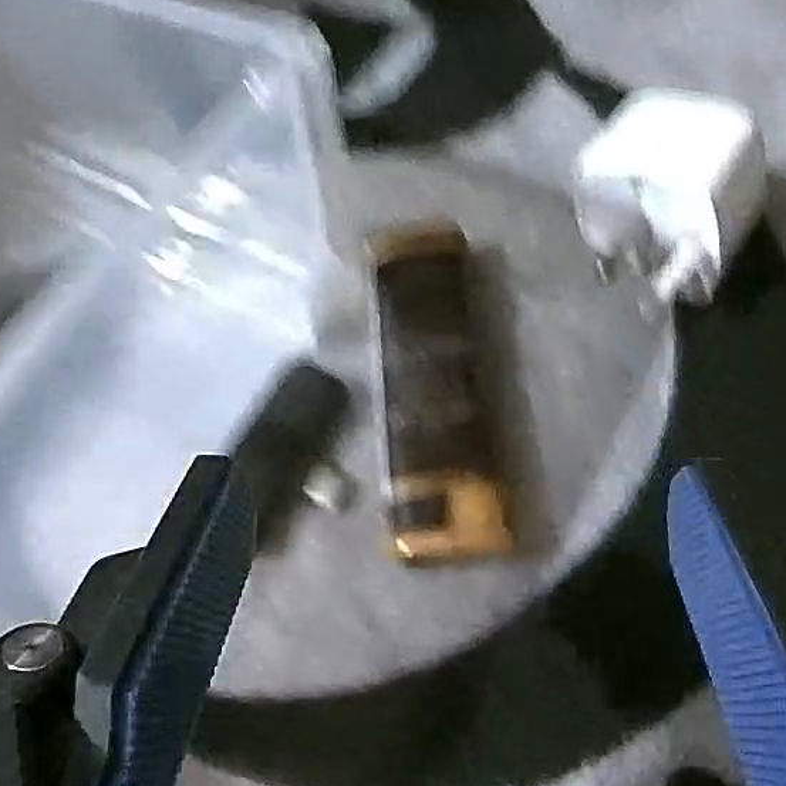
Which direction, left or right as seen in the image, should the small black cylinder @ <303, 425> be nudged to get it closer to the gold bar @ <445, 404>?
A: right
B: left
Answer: A
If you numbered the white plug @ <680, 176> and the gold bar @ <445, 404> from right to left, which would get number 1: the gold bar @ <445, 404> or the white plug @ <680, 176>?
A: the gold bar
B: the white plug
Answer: B
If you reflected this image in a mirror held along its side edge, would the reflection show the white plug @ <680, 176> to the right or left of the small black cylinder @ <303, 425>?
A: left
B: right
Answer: A
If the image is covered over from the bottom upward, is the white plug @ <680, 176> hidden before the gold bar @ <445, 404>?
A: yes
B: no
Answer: B
